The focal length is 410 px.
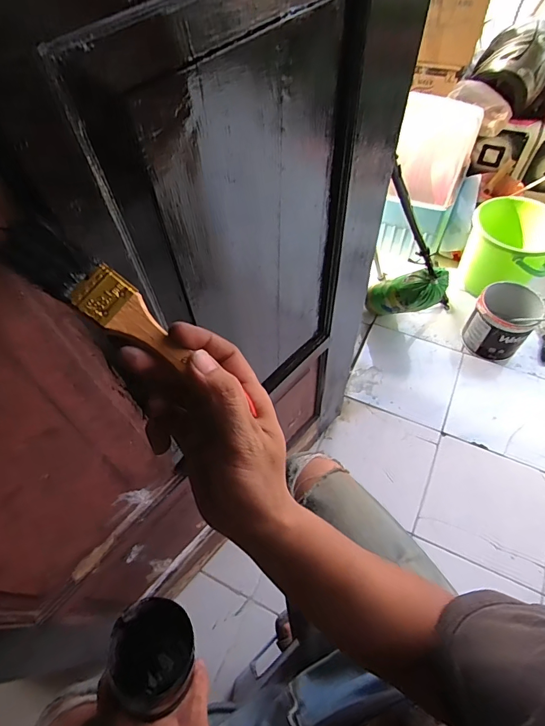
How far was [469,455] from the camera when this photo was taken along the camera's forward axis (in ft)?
3.559

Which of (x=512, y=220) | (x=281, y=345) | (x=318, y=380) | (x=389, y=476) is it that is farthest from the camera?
(x=512, y=220)

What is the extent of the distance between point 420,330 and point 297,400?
2.312 ft

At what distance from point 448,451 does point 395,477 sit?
16.0 cm

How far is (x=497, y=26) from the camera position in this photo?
5.957 feet

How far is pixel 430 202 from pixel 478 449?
0.790 m

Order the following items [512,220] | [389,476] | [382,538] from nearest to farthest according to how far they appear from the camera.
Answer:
[382,538] → [389,476] → [512,220]

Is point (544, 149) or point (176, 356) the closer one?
point (176, 356)

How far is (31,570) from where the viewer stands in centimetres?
43.5

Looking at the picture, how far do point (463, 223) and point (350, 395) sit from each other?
79.3 cm

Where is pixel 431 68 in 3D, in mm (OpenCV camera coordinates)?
(562, -1040, 1431)

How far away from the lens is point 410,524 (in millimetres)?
1041

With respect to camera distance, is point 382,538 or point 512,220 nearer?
point 382,538

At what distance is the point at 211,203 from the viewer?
1.113 ft

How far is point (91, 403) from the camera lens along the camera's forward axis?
358 mm

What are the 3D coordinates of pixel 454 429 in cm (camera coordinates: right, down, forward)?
(50.2, 18.4, 112.1)

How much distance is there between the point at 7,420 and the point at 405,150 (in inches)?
53.34

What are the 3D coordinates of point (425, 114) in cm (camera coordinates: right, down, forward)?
(45.0, -73.0, 118.8)

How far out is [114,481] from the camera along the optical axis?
0.459 meters

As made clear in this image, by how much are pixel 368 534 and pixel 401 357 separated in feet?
2.694

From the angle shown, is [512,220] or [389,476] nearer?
[389,476]

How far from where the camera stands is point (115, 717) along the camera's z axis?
0.388 meters

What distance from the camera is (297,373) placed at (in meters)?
0.727
